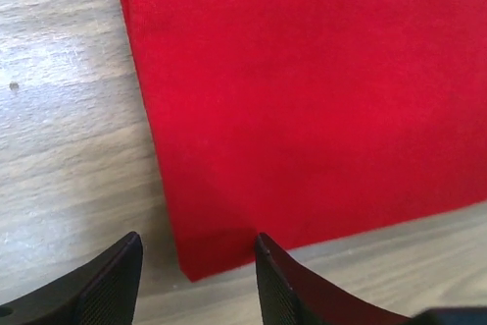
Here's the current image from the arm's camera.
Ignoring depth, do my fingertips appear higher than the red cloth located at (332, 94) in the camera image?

no

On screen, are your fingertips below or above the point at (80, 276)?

above

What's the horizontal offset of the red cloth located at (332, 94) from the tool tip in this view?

right by 52 millimeters

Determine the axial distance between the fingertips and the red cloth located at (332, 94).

roughly 41 millimeters

